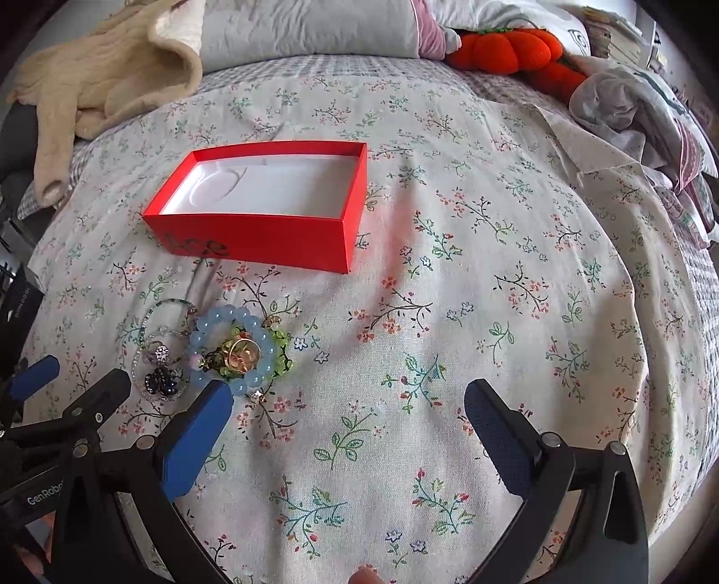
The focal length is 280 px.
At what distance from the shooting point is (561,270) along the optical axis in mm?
201

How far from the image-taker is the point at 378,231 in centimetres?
22.9

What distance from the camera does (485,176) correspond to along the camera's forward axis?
25.9cm

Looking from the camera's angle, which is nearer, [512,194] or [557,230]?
[557,230]

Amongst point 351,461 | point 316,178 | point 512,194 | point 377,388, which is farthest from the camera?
point 512,194

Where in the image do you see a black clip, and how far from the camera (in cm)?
(160,382), 16.5 cm

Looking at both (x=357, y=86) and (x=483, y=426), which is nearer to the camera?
(x=483, y=426)

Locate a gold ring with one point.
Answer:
(241, 353)

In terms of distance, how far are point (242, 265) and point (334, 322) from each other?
0.094 metres

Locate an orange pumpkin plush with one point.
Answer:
(503, 50)

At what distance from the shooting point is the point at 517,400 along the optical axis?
0.157m

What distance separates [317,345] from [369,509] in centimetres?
11.2

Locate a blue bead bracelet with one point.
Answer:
[205, 328]

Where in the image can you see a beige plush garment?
(104, 86)

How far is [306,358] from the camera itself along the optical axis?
179 millimetres

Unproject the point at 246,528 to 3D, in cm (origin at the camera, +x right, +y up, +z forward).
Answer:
(-6.3, -13.6, 11.7)

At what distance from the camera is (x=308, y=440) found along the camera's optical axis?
0.488 ft

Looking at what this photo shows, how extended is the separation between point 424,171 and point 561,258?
166mm

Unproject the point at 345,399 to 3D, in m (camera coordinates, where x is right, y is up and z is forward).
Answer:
(-0.004, -0.059, 0.164)

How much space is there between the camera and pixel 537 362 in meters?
0.168

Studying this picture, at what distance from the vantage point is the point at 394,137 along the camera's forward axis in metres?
0.322

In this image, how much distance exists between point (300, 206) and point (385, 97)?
11.93 inches
